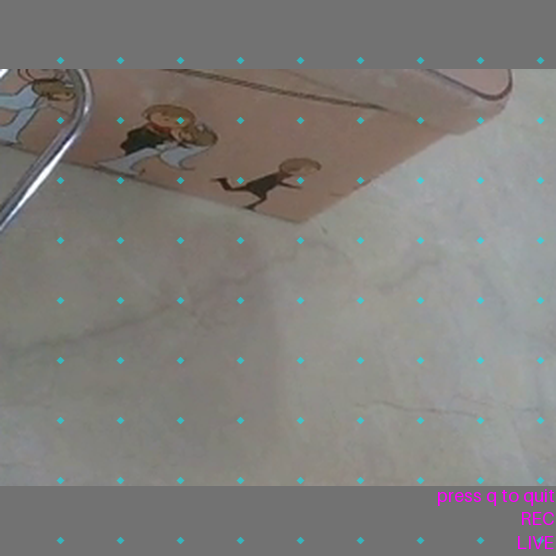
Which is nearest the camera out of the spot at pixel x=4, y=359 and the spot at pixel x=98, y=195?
The spot at pixel x=4, y=359
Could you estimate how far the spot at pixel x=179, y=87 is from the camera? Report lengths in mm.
197 mm
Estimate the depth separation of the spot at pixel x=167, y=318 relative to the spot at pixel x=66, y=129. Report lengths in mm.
55 mm
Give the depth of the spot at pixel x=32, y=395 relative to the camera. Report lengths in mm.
197 mm
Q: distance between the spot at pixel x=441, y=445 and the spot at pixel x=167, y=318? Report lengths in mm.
120 mm
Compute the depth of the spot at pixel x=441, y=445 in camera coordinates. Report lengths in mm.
288 mm
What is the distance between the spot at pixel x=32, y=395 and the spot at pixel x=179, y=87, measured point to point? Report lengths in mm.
87 mm
